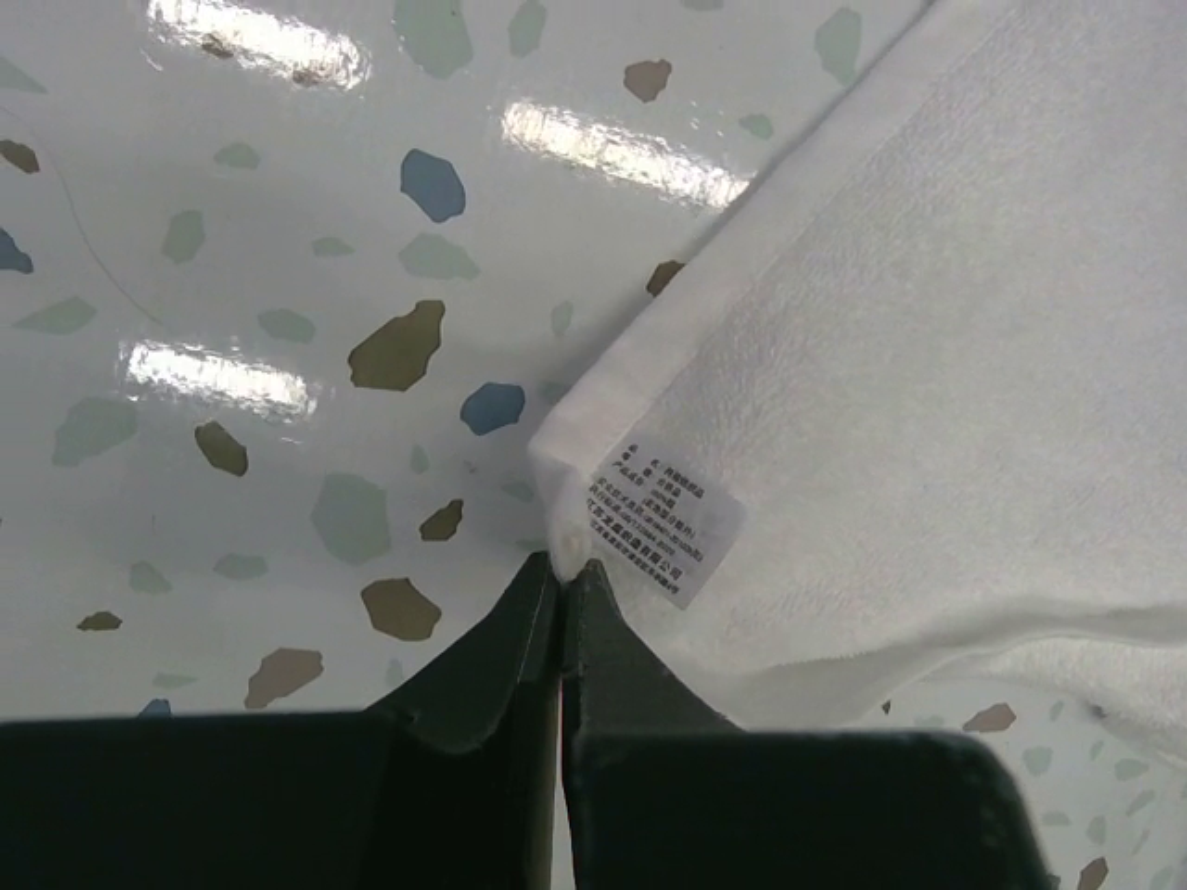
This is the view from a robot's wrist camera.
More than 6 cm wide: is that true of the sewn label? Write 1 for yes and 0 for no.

0

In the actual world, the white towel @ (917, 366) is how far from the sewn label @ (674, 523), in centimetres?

Approx. 7.9 cm

